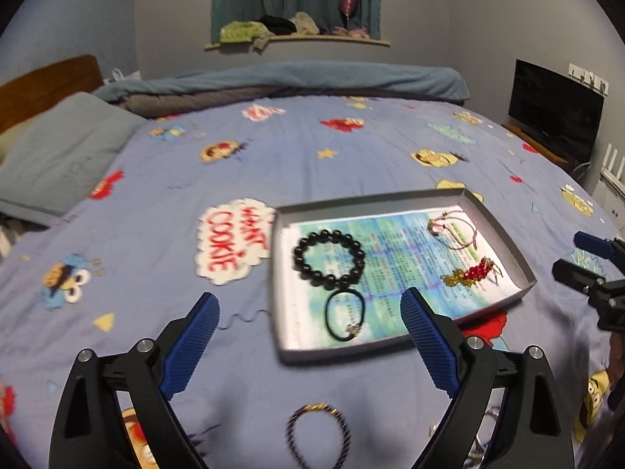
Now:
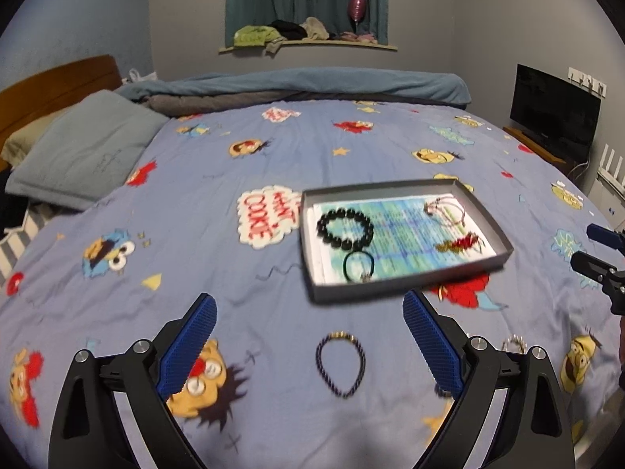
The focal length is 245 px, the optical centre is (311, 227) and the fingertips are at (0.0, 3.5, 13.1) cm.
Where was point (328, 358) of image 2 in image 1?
[303, 436]
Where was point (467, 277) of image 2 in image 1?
[481, 319]
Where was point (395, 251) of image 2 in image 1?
[392, 288]
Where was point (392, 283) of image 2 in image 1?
[388, 341]
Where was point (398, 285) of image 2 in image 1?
[396, 341]
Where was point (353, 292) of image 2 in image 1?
[336, 353]
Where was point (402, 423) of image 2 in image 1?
out of view
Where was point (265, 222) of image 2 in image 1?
[229, 249]
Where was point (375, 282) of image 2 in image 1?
[365, 343]
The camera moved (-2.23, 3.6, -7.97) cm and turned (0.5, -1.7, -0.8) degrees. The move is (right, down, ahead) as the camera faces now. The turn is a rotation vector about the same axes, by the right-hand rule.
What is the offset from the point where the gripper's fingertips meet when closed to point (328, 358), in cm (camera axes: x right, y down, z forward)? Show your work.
In image 1: (303, 436)
Lens distortion: too large to triangulate
Depth by eye ≈ 22.1 cm
Right of the camera ≈ 1.8 cm
Down from the camera ≈ 13.2 cm
Offset = (right, down, depth) − fingertips = (1.8, 13.2, 22.1) − (0.0, 3.5, 13.1) = (1.8, 9.7, 9.0) cm
Between the fingers? no
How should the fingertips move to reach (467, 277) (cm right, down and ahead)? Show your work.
In image 1: (481, 319)
Lens distortion: too large to triangulate
Depth by eye ≈ 27.7 cm
Right of the camera ≈ 21.1 cm
Down from the camera ≈ 6.7 cm
Offset = (right, down, depth) − fingertips = (21.1, 6.7, 27.7) − (0.0, 3.5, 13.1) = (21.1, 3.2, 14.6) cm
Between the fingers? no
